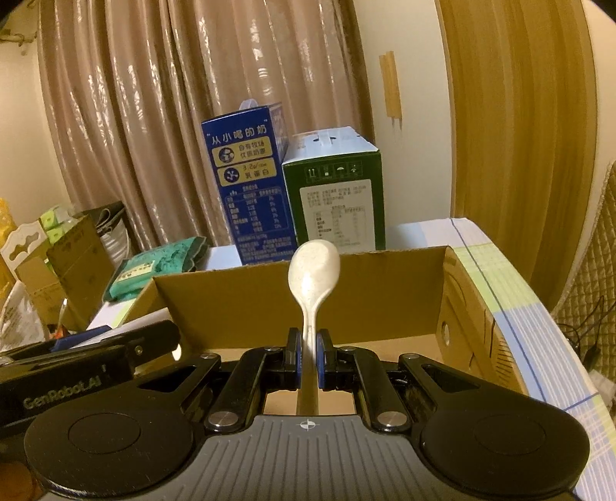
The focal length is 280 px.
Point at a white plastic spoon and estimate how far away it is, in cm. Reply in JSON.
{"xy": [315, 263], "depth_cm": 15.1}
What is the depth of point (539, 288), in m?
0.639
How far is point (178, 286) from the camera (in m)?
0.300
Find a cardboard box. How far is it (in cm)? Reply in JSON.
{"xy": [332, 169], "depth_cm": 33.5}
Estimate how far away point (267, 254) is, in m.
0.413
